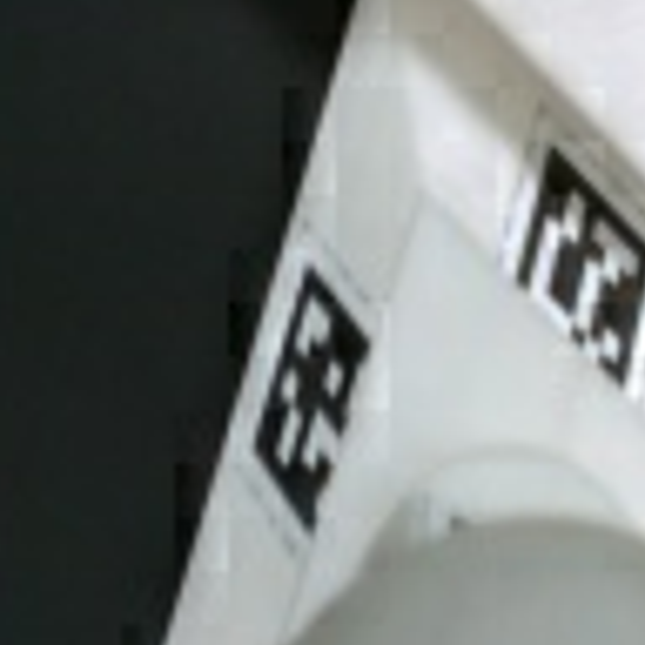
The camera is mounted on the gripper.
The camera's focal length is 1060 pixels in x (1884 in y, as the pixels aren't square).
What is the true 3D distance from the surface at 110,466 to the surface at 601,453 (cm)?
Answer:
~10.0 cm
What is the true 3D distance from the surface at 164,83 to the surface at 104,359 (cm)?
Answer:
~2.9 cm
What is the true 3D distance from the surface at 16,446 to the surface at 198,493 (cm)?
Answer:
~3.1 cm
